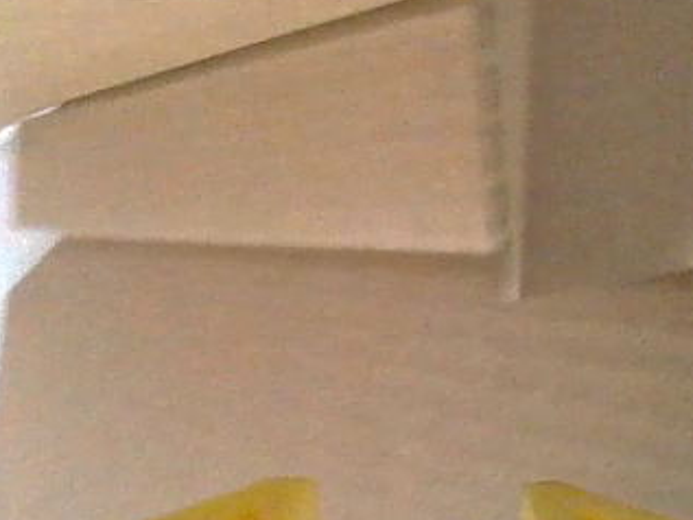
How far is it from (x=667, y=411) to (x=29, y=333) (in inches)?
10.70

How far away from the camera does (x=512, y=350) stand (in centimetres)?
15.5

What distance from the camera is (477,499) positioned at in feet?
0.52

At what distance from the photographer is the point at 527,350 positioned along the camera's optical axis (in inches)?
6.00

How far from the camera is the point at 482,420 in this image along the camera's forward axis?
0.16m

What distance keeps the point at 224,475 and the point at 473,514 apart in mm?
85

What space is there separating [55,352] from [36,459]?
0.127ft

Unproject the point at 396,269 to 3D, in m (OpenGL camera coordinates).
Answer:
(0.011, -0.002, -0.181)

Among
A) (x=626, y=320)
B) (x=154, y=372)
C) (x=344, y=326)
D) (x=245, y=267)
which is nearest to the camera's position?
(x=626, y=320)

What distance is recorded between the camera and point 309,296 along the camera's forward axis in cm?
20.4

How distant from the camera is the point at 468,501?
0.16m

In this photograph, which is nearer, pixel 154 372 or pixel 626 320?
pixel 626 320

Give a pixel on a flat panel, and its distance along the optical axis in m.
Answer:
(368, 363), 0.185 m

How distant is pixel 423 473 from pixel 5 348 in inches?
9.66

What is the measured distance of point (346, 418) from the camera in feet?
0.62

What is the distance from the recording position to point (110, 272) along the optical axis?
0.29 meters

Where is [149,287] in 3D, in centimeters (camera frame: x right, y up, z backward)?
(-6.0, -0.8, -26.8)
